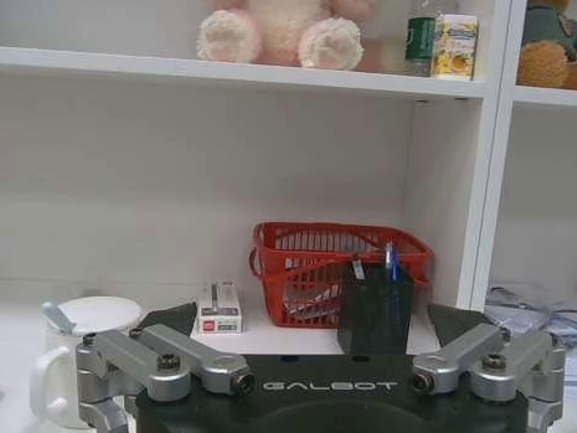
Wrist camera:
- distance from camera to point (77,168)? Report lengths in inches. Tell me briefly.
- Point (77,168) sits about 30 inches away.
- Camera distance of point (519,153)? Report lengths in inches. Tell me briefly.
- Roughly 33 inches from the viewpoint.
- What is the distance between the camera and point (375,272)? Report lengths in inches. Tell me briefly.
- Roughly 25 inches.
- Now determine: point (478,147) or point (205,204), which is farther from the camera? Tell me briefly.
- Point (205,204).
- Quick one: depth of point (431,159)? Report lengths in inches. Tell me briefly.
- Maybe 28 inches.
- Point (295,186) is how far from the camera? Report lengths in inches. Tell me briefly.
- Approximately 32 inches.
